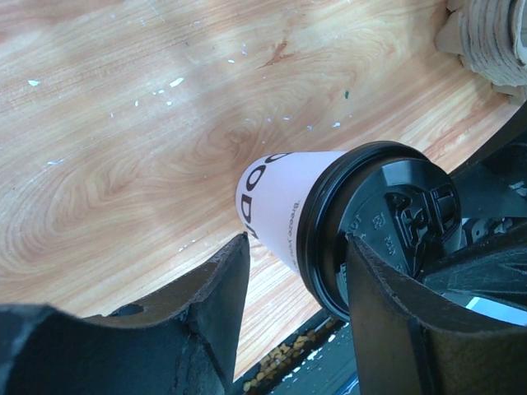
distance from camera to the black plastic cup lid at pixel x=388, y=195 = 6.2 inches
